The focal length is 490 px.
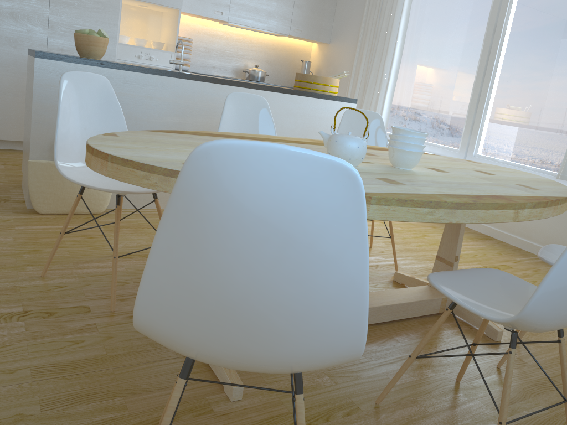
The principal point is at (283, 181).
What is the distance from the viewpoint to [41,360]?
1582 mm

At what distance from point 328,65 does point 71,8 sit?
9.94 feet

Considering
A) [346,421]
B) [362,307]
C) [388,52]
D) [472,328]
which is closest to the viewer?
[362,307]

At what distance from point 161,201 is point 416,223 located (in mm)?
2135

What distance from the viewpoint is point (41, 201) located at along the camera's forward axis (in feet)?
9.55

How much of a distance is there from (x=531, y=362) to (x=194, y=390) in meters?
1.44

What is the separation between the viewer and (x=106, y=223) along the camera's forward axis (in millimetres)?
2968

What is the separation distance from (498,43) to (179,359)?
3.78 meters

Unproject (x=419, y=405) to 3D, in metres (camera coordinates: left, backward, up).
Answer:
(-0.46, -1.66, -0.76)

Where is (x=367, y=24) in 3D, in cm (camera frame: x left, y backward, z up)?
(-94, -546, 175)

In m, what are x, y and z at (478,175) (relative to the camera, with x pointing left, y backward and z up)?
(-0.85, -2.13, 0.03)

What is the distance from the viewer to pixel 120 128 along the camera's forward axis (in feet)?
7.66

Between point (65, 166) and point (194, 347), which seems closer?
point (194, 347)

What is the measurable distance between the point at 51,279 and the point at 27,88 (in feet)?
5.48

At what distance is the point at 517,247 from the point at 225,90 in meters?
2.60

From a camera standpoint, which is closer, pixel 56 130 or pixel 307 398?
pixel 307 398

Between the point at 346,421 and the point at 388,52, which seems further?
the point at 388,52

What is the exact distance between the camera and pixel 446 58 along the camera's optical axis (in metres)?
4.71

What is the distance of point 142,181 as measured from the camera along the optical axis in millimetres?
1308

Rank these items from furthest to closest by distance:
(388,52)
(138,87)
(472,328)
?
(388,52) > (138,87) > (472,328)

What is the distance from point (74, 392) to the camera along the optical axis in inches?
57.5

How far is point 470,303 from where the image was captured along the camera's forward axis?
1.39 m

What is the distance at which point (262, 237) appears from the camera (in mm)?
760
